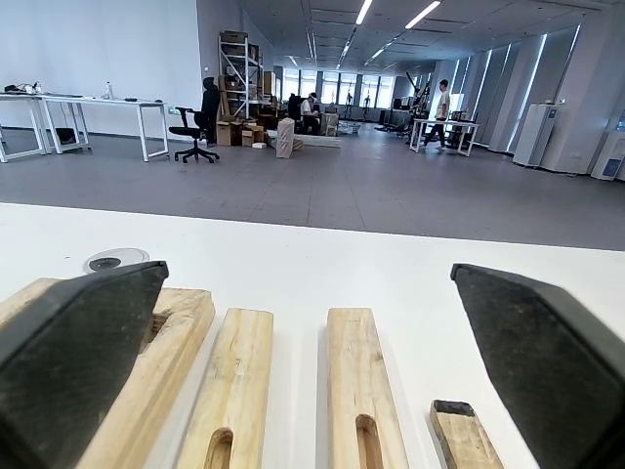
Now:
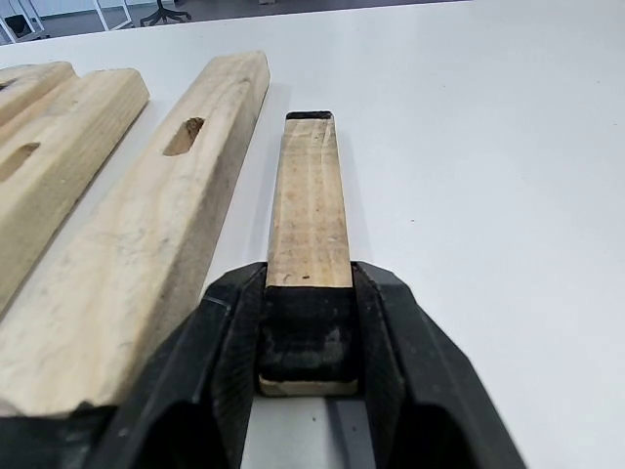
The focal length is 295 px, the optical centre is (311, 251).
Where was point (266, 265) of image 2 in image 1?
out of view
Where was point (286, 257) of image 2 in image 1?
out of view
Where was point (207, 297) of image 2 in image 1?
on the gripper
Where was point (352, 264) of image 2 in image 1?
out of view
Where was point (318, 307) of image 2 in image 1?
out of view
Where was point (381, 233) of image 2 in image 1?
out of view
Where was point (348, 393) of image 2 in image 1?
out of view
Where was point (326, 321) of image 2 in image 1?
out of view
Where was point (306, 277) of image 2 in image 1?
out of view
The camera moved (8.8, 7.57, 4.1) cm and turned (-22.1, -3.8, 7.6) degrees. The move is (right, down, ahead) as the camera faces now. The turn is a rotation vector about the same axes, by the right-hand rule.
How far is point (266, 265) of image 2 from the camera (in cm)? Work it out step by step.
Match in image 1: out of view, so can't triangulate
Depth: about 9.7 cm
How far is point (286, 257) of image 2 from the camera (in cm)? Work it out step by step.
Match in image 1: out of view, so can't triangulate
Depth: about 10.0 cm
